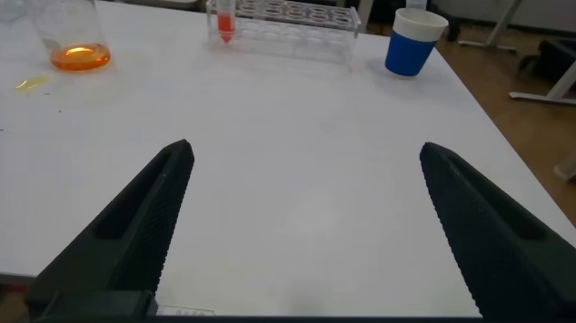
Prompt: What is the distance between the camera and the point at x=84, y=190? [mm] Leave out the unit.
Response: 268

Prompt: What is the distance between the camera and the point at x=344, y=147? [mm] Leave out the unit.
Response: 352

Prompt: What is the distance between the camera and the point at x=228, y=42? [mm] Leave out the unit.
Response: 511

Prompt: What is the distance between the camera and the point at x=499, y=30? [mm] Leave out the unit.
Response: 2622

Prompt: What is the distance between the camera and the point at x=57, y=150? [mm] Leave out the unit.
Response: 300

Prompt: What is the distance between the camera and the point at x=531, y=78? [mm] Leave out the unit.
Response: 2350

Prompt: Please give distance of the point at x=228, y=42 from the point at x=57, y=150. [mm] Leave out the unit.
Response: 318

